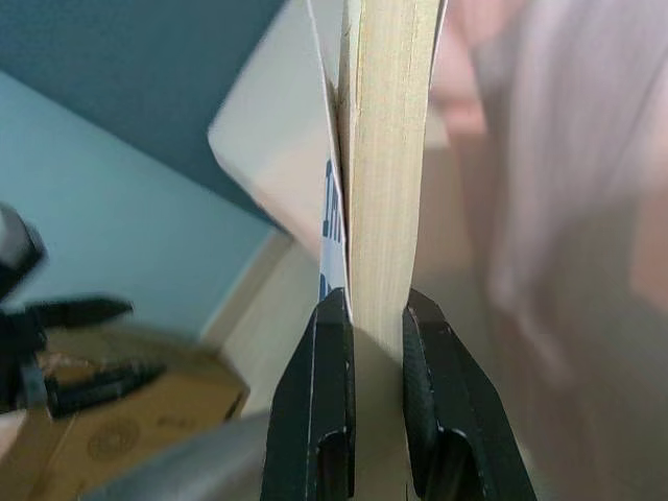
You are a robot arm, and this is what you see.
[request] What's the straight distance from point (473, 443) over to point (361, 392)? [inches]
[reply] Approximately 1.0 inches.
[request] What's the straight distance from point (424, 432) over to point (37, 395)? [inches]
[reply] Approximately 12.0 inches.
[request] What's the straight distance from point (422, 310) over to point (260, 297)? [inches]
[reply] Approximately 37.7 inches.
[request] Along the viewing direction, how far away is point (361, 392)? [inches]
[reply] Approximately 3.3 inches.
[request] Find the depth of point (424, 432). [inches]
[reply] Approximately 2.8 inches.
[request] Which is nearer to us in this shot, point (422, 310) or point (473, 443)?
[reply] Point (473, 443).
